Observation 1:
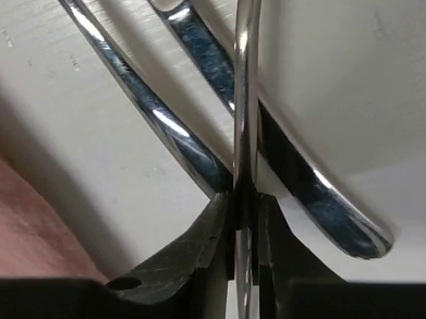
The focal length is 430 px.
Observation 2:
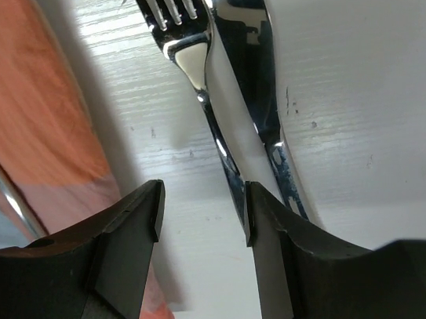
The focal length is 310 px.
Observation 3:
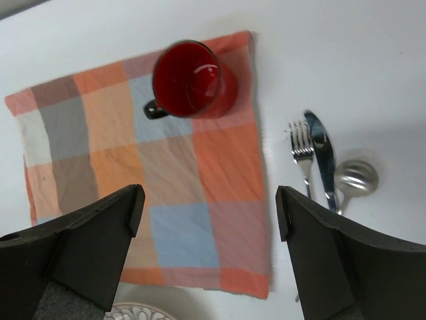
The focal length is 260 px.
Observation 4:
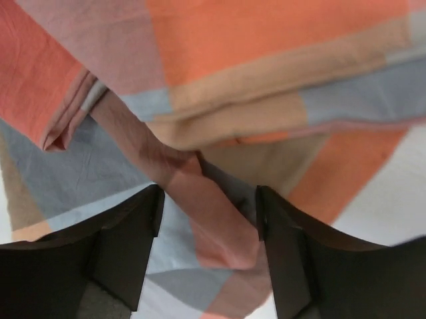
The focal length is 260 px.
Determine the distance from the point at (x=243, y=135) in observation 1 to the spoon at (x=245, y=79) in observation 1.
0.019 m
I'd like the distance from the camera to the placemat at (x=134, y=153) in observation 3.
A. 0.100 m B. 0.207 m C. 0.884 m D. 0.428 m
D.
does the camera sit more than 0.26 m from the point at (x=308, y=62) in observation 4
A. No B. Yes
A.
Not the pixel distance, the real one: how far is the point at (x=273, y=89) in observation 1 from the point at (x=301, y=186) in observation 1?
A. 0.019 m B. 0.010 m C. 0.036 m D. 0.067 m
C.
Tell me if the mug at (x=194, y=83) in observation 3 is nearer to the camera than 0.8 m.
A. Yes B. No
A.
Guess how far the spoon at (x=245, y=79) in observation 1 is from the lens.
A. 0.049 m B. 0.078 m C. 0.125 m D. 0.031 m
C.
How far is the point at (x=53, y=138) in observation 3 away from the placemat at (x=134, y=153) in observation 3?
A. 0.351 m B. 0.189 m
B.
